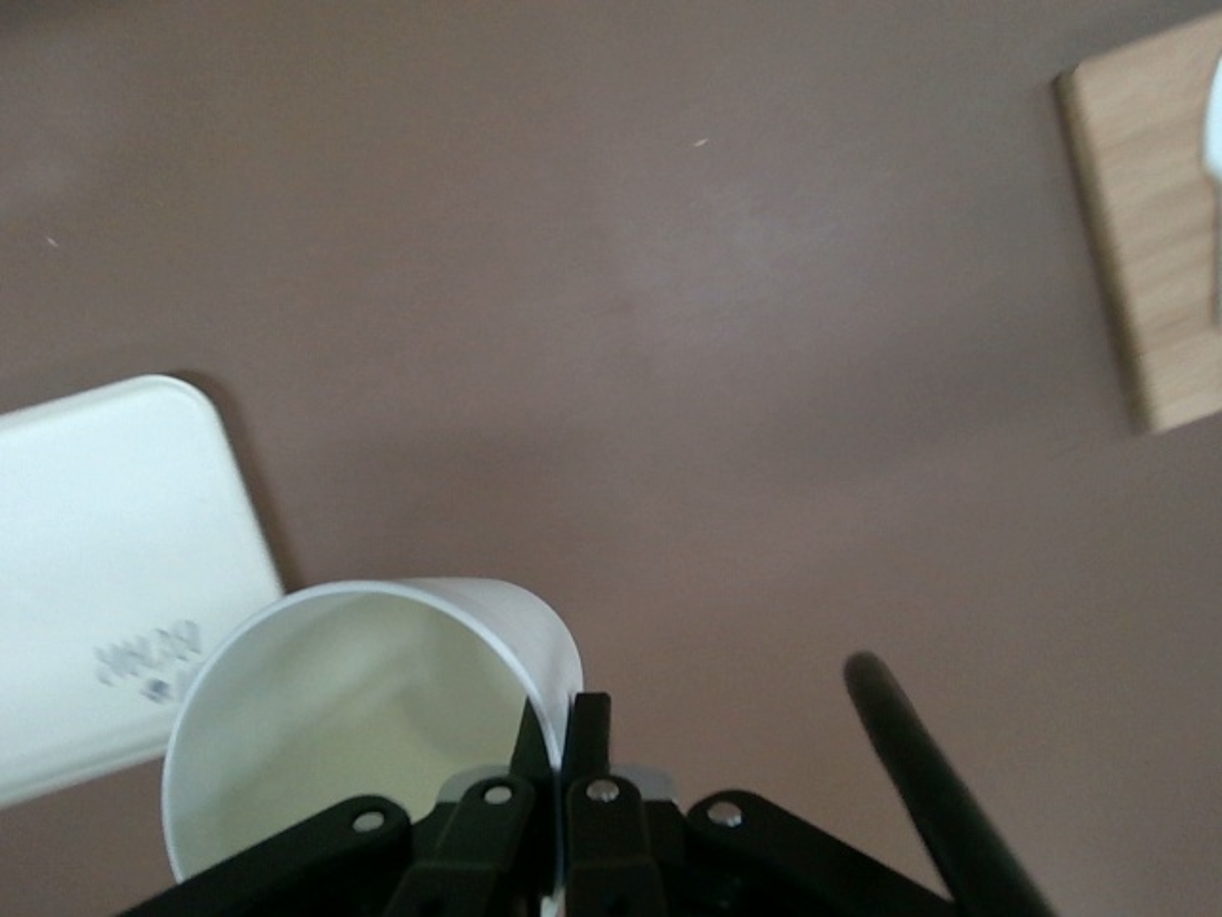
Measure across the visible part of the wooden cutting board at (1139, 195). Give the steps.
Real span ≈ 23.2 cm
Opposite edges: (1139, 42), (1139, 419)
Apparent span = 419 - 42 = 377 px
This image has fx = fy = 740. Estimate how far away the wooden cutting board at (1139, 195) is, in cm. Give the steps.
Distance = focal length * real span / apparent span = 740 * 23.2 / 377 = 45.5 cm
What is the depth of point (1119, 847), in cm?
53.4
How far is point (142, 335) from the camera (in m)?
0.430
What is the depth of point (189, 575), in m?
0.447
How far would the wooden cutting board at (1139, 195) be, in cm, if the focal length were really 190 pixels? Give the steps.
Distance = focal length * real span / apparent span = 190 * 23.2 / 377 = 11.7 cm
